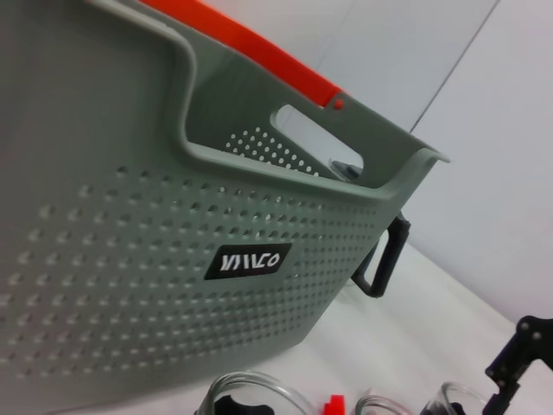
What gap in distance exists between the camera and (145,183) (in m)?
0.19

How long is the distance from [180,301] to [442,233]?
0.74m

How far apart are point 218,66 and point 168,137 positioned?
32.8 cm

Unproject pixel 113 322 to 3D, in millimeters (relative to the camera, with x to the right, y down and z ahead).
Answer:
(-69, 49, 233)

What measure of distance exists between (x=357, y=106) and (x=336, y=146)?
0.32 m

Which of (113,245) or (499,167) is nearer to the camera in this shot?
(113,245)

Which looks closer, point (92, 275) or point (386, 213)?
point (92, 275)

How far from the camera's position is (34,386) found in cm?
22.8

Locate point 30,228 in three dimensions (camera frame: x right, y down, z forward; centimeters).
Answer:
(-8.0, 0.6, 17.8)

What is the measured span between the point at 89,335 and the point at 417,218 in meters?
0.79

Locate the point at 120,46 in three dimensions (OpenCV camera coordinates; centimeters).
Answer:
(-4.4, -4.8, 15.4)

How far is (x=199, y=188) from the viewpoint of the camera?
0.21 meters

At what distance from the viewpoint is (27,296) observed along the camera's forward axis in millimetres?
195

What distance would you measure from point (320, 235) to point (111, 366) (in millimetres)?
133

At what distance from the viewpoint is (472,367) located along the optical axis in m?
0.59

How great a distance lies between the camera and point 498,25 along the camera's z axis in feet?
2.81

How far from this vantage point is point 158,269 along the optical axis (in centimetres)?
22.9

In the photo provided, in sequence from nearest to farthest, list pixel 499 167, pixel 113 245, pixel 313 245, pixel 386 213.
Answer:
1. pixel 113 245
2. pixel 313 245
3. pixel 386 213
4. pixel 499 167

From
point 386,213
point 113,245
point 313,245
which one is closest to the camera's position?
point 113,245

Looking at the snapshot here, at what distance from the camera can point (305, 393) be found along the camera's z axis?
0.38 m

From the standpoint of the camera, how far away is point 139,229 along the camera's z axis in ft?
0.68

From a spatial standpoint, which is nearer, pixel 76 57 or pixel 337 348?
pixel 76 57

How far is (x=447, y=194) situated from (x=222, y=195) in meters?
0.76
